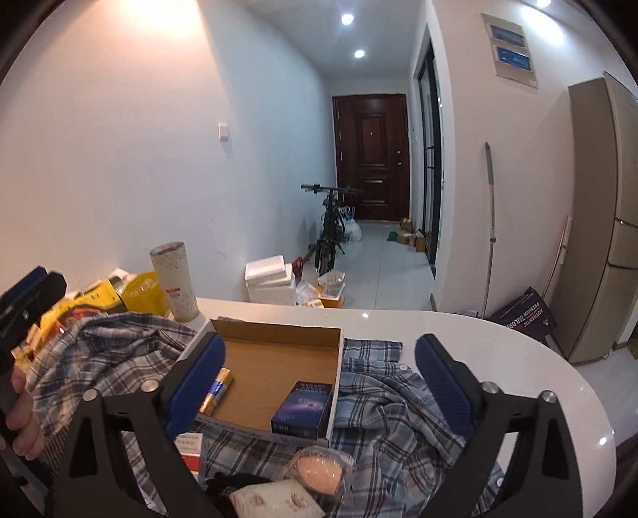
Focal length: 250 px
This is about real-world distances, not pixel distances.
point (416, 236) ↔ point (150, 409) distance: 3.05 m
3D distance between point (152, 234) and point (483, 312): 1.83 m
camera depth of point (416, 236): 2.80 m
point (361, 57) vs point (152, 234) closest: point (152, 234)
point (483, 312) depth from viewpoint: 1.28 m
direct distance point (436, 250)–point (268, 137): 1.94 m
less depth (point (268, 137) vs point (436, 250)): point (268, 137)
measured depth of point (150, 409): 0.05 m
